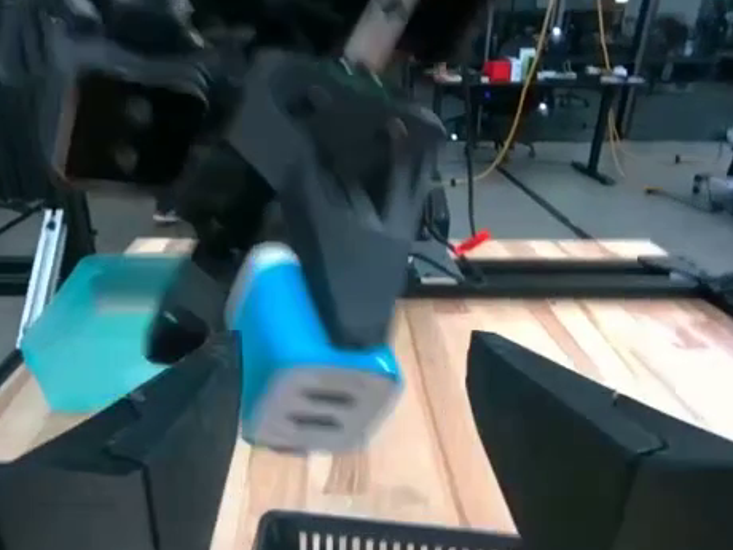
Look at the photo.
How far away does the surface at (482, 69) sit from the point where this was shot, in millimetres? About 3699mm from the camera.
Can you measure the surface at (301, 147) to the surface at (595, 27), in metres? ~4.788m
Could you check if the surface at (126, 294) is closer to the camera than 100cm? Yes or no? Yes
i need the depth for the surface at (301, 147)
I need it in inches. Close to 5.3in.
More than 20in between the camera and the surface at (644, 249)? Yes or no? Yes
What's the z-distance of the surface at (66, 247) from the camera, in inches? Approximately 21.3in.
